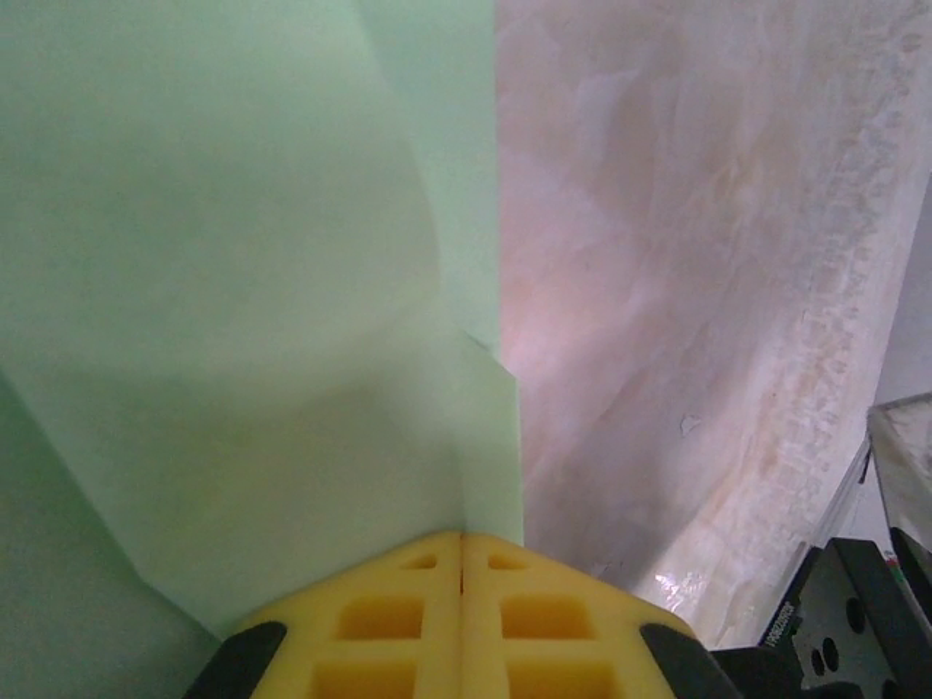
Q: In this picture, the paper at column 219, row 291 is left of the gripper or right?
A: left
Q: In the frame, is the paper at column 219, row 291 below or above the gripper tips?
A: above
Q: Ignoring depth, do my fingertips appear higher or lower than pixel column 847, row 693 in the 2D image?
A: higher
